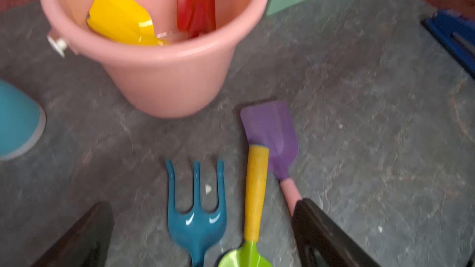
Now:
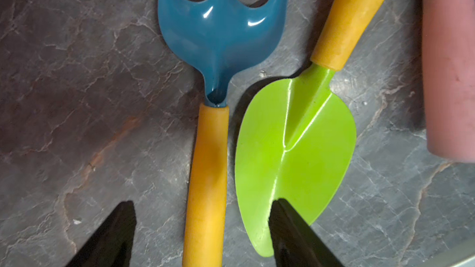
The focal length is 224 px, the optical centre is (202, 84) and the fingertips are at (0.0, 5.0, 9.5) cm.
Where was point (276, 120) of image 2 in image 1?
out of view
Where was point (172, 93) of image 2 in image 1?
out of view
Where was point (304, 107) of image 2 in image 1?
[247, 266]
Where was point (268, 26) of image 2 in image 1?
[220, 222]
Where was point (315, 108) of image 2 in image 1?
[253, 266]
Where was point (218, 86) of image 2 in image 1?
[199, 260]
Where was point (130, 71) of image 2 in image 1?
[152, 258]
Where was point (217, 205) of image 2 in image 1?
out of view
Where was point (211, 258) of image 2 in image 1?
out of view
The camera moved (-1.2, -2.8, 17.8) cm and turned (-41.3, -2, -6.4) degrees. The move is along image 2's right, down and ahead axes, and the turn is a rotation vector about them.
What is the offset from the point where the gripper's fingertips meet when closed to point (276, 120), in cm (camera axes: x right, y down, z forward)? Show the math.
In image 1: out of view, so can't triangulate
Depth by eye: about 13.8 cm
Right of the camera = (x - centre x) * depth / focal length = (276 - 202) * 13.8 / 224 = 4.6 cm
Down from the camera = (y - centre y) * depth / focal length = (120 - 84) * 13.8 / 224 = 2.2 cm
From the fingertips = (right, down, depth) - fingertips = (4.6, 2.2, 13.8) - (0.0, 5.0, 9.5) = (4.6, -2.8, 4.3) cm
Between the fingers? no
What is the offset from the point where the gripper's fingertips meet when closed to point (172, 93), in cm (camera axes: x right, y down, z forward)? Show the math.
In image 1: out of view, so can't triangulate
Depth by eye: about 13.8 cm
Right of the camera = (x - centre x) * depth / focal length = (172 - 202) * 13.8 / 224 = -1.8 cm
Down from the camera = (y - centre y) * depth / focal length = (93 - 84) * 13.8 / 224 = 0.6 cm
From the fingertips = (right, down, depth) - fingertips = (-1.8, 0.6, 13.8) - (0.0, 5.0, 9.5) = (-1.8, -4.4, 4.3) cm
Between the fingers? no
